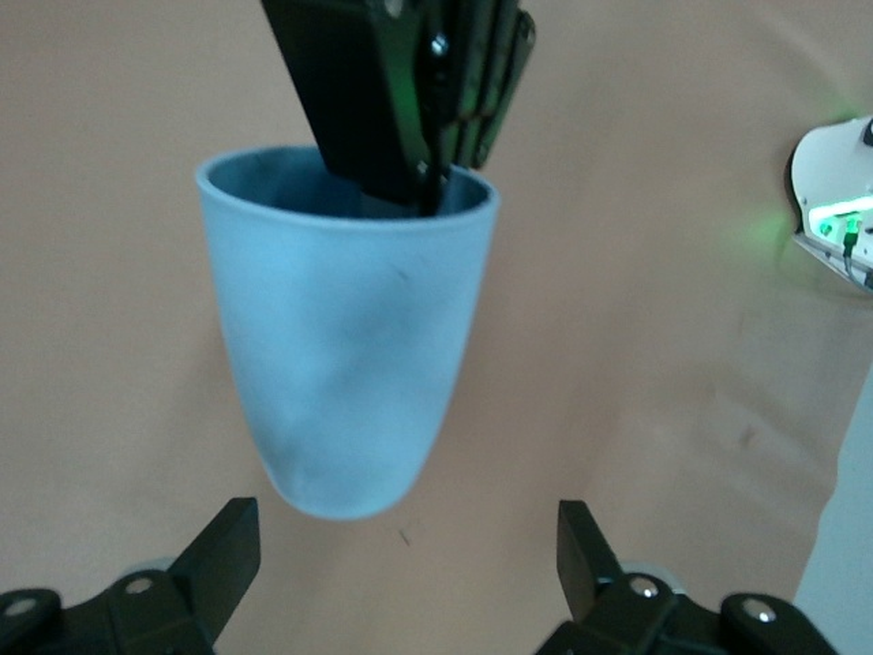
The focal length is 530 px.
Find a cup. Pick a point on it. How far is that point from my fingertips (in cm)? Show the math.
Where the fingertips would meet: pixel (407, 533), depth ≈ 16.4 cm
Cup: pixel (347, 306), depth ≈ 12.7 cm
Forward = object depth - fingertip depth = 12.7 - 16.4 = -3.7 cm
Right of the fingertips ≈ -1.2 cm
Down from the fingertips ≈ -6.9 cm
Distance = sqrt(forward^2 + right^2 + down^2) = sqrt((-3.7)^2 + (-1.2)^2 + (-6.9)^2) = 7.9 cm
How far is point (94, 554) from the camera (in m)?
0.469
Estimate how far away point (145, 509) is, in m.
0.481
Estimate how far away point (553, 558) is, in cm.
59.1
